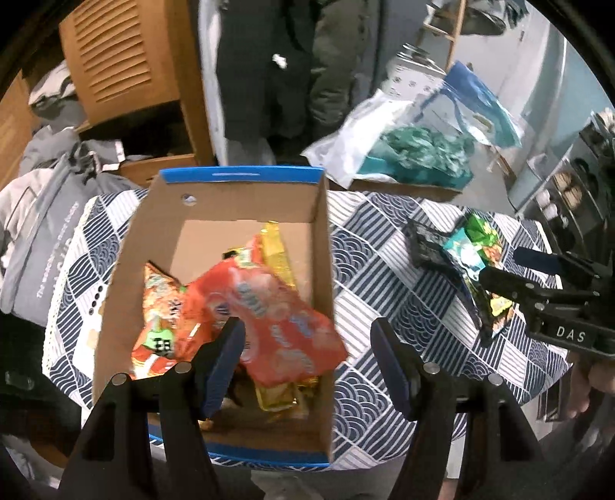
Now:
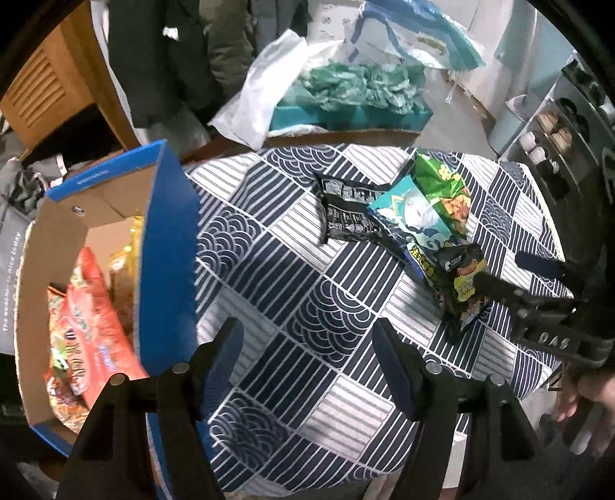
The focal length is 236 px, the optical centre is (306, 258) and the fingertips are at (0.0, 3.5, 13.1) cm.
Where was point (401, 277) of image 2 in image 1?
[455, 298]
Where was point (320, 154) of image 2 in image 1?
[406, 203]
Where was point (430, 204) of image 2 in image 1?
[475, 249]
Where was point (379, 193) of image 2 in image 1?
[445, 238]
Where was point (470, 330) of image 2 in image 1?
[497, 339]
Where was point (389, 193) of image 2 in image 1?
[451, 239]
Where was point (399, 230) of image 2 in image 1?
[458, 265]
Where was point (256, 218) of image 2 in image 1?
[369, 243]
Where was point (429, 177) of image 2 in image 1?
[476, 231]
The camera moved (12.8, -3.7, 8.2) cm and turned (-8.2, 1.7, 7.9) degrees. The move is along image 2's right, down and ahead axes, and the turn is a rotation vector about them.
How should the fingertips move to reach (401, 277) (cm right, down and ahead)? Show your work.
In image 1: (455, 298)
Lens distortion: too large to triangulate
Estimated depth ~ 25.5 cm
Right of the camera ~ 11.0 cm
Down from the camera ~ 2.1 cm
From the fingertips = (right, down, depth) - fingertips = (11.0, 2.1, 25.5) - (0.0, 3.5, 13.1) = (11.0, -1.4, 12.4) cm
Between the fingers? no
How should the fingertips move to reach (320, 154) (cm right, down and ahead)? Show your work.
In image 1: (406, 203)
Lens distortion: too large to triangulate
Estimated depth ~ 28.3 cm
Right of the camera ~ 1.8 cm
Down from the camera ~ -13.5 cm
From the fingertips = (right, down, depth) - fingertips = (1.8, -13.5, 28.3) - (0.0, 3.5, 13.1) = (1.8, -17.0, 15.2) cm
Between the fingers? no
